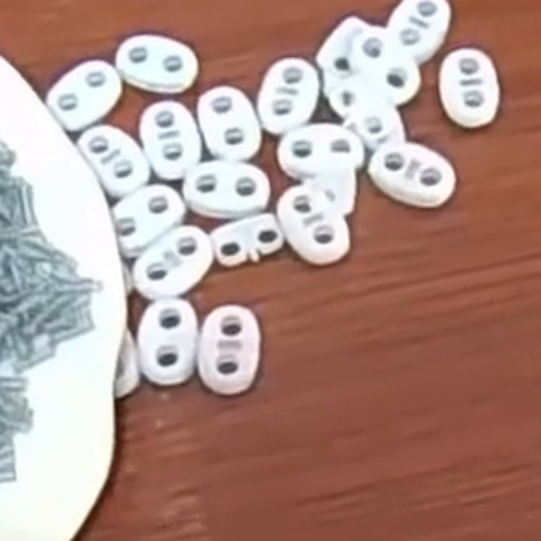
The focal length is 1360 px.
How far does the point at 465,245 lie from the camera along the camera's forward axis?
0.35 m

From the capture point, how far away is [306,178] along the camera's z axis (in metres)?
0.36

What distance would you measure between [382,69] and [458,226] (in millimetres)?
49

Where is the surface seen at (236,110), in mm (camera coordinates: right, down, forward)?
(-9, -43, 368)

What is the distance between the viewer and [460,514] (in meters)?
0.32

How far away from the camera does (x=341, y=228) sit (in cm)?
35.4

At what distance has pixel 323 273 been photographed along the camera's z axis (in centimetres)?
35.1

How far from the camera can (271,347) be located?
0.34 meters

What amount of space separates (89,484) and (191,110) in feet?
0.36

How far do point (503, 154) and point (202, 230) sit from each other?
0.271ft

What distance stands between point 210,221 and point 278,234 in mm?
18

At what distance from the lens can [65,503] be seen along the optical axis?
30.9cm

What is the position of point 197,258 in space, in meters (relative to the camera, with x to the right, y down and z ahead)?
(-0.019, -0.003, 0.352)

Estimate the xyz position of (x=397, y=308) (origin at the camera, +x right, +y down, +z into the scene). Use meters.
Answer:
(0.032, 0.010, 0.347)

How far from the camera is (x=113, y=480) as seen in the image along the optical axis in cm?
31.3

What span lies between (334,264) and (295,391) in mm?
37

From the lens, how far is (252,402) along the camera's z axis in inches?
13.18

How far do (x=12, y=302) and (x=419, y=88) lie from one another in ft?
0.41
